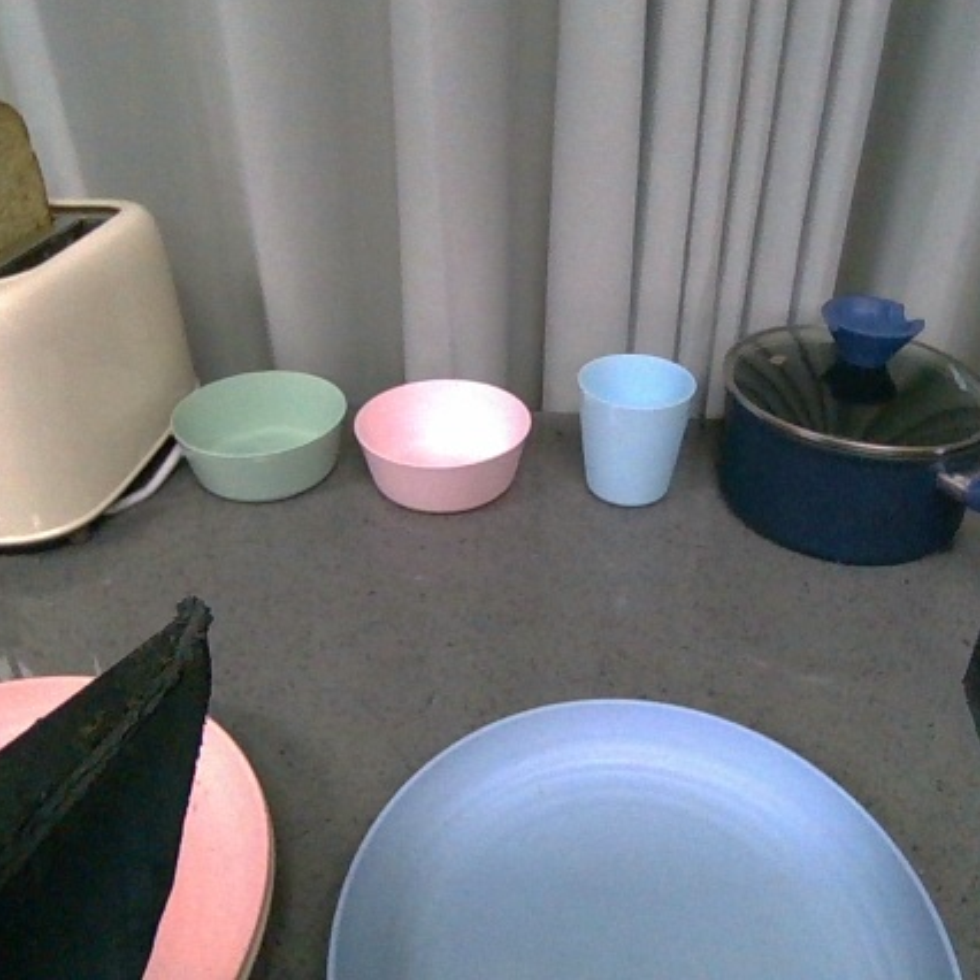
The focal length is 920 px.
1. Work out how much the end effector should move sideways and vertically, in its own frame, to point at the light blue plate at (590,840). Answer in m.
right by 0.027 m, down by 0.270 m
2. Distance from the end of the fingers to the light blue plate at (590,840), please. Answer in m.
roughly 0.322 m
